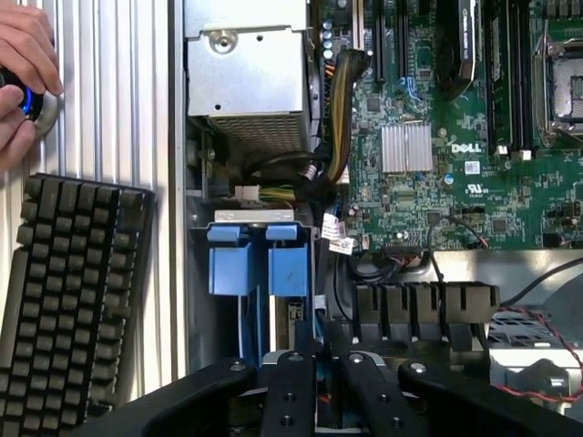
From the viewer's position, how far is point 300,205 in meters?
0.28

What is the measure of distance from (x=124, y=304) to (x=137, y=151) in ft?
0.52

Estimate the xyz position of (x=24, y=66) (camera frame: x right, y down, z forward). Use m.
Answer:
(-0.249, -0.146, 0.331)

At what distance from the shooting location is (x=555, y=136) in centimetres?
31.7

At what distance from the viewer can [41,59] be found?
0.34 meters

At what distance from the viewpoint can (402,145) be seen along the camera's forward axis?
1.058 feet

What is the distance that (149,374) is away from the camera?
373 millimetres

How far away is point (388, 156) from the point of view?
1.061 ft

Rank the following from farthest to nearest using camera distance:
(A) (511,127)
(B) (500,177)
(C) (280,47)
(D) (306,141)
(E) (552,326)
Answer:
(B) (500,177), (A) (511,127), (E) (552,326), (D) (306,141), (C) (280,47)

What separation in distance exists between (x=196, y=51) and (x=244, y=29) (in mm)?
29

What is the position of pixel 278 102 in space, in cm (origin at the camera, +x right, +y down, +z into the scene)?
(-0.7, -6.4, 19.1)

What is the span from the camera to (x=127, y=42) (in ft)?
1.24

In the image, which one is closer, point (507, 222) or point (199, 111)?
point (199, 111)

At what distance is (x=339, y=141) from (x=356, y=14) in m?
0.15

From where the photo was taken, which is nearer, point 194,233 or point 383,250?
point 194,233

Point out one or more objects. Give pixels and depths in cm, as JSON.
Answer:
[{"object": "disk", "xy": [288, 271], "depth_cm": 19.8}, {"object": "keyboard", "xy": [65, 300], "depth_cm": 34.1}]

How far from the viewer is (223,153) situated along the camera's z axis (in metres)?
0.23

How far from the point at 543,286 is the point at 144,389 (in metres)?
0.40
